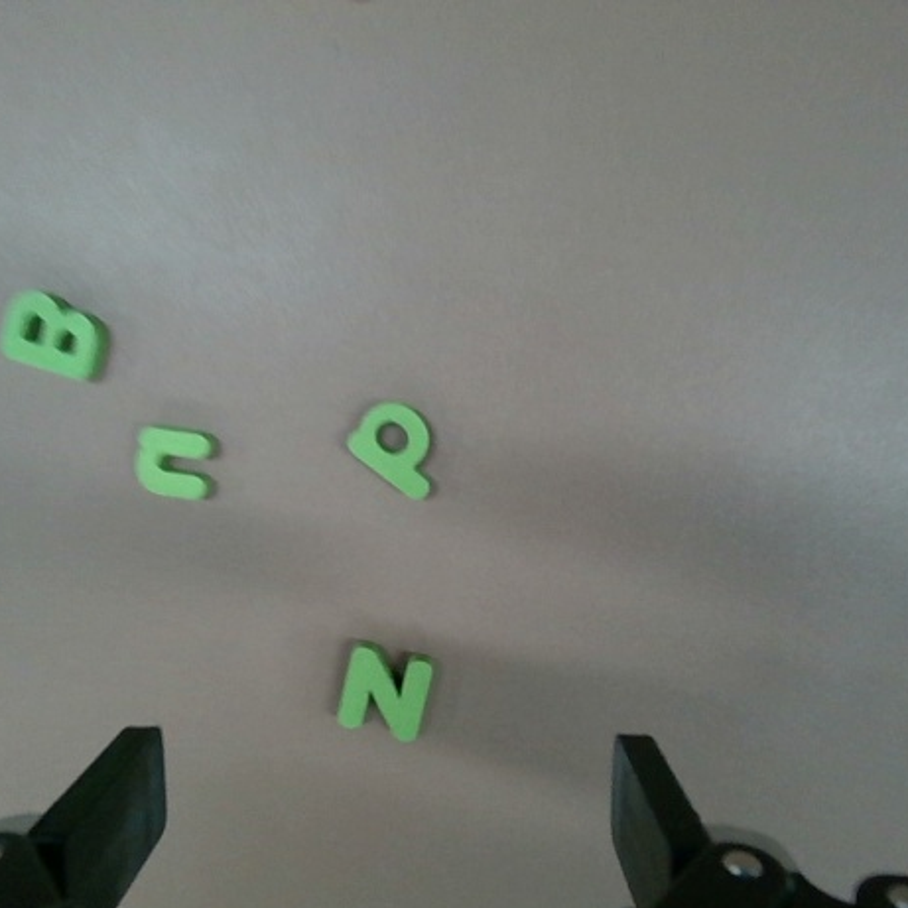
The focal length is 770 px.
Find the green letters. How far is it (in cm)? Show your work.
Pixel: (387, 452)
Endpoints: (379, 476), (424, 419)
Apparent size = sqrt((424 - 379)**2 + (476 - 419)**2) = 73 px
True size ~ 2.5 cm
Distance = focal length * true size / apparent size = 770 * 2.5 / 73 = 26.4 cm
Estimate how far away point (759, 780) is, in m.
0.287
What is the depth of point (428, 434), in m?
0.261
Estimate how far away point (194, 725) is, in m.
0.286
